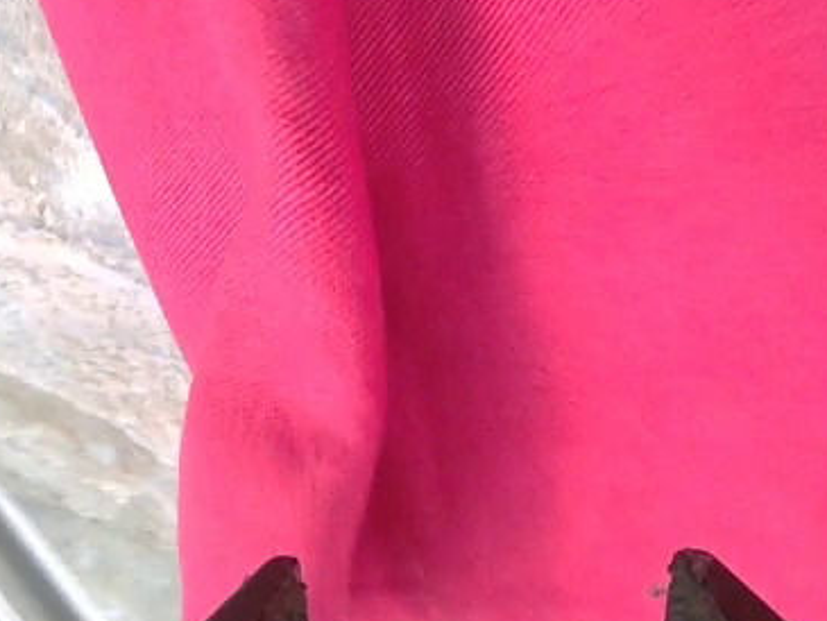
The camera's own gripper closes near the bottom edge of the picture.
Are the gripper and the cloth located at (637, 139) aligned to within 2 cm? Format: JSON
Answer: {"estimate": false}
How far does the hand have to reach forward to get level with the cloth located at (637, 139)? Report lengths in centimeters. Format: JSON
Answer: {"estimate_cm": 7.1}
